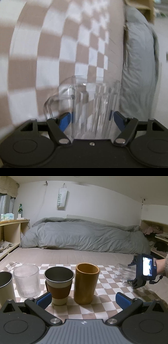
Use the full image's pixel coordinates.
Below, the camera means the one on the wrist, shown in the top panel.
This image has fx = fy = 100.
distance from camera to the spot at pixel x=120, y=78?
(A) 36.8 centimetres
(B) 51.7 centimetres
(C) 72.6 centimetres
C
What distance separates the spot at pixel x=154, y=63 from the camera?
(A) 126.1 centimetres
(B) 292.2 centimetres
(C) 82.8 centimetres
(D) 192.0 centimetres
C
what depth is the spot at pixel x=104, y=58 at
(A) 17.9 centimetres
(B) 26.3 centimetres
B
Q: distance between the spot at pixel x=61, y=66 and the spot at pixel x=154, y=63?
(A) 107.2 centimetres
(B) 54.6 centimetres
A
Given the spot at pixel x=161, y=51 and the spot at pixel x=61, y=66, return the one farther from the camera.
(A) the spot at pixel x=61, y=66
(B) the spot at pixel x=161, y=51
B
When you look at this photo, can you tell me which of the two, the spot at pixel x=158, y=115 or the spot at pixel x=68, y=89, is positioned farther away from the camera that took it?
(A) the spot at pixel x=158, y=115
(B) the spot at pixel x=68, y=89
A
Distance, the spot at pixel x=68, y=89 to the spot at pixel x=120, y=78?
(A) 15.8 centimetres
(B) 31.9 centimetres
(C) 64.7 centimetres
C
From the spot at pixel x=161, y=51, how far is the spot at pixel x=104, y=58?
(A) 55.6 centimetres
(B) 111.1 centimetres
B
